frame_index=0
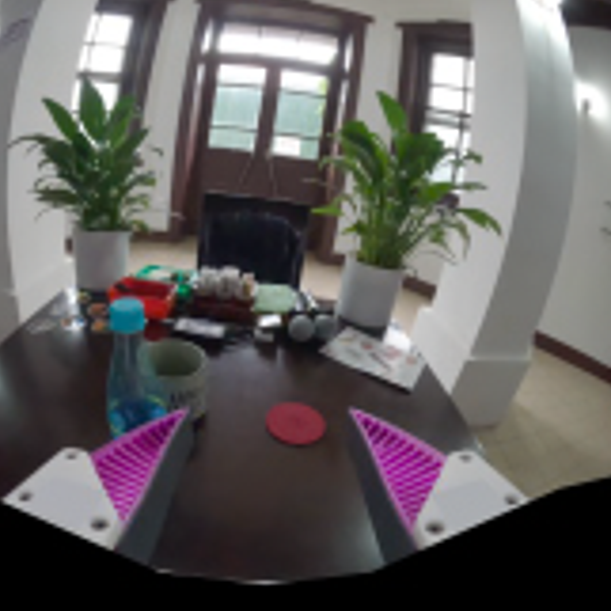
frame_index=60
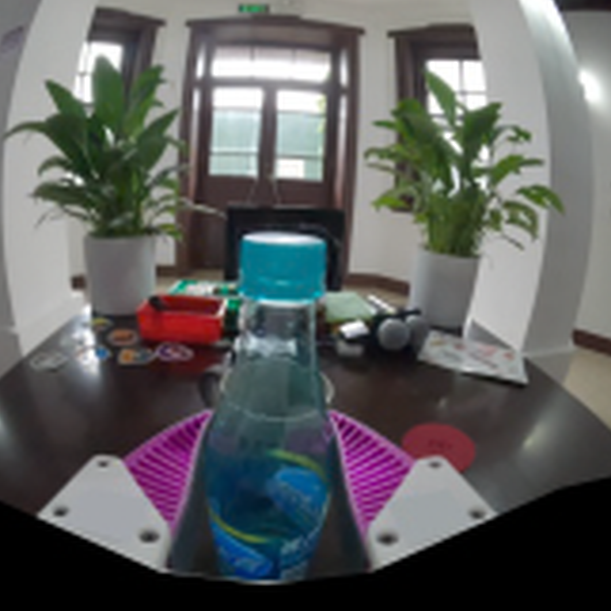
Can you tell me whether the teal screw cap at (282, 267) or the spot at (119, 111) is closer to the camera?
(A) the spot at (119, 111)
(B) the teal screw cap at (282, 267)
B
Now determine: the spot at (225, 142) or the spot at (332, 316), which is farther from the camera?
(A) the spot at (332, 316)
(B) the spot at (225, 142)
B
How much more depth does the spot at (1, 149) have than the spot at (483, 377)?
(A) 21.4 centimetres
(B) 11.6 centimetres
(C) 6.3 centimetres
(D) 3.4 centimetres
A
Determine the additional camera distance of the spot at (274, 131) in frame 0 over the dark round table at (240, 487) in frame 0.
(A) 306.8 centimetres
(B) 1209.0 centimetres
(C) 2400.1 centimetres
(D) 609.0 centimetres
A
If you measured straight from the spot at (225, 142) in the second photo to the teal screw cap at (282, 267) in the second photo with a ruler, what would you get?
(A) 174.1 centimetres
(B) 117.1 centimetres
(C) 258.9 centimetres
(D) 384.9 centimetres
D
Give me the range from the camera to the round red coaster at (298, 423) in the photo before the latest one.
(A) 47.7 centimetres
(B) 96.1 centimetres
A
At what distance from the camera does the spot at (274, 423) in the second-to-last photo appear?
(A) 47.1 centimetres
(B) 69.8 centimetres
A
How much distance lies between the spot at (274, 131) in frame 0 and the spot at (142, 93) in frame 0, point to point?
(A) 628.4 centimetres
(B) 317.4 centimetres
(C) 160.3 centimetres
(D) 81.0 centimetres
C
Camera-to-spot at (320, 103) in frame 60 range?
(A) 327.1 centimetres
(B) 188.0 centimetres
A
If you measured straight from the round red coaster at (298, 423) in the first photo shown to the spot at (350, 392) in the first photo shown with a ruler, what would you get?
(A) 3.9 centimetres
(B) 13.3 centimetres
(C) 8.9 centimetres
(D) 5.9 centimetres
B
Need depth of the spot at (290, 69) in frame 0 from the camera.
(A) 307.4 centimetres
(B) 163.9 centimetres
A
